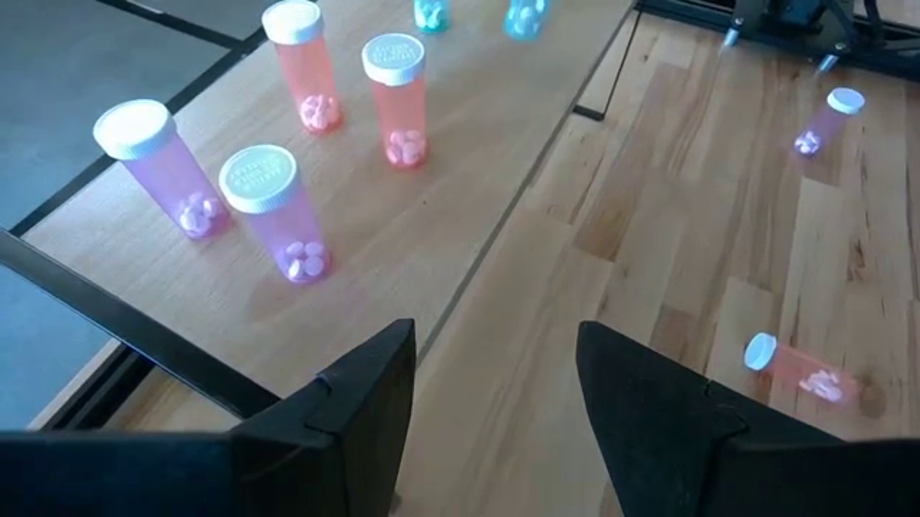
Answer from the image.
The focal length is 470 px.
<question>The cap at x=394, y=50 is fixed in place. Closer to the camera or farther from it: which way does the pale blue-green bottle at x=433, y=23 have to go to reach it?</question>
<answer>closer</answer>
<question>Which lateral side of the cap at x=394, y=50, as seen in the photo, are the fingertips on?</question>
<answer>right</answer>
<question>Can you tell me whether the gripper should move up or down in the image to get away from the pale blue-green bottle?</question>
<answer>down</answer>
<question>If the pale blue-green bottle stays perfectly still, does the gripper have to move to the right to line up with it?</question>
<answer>no</answer>
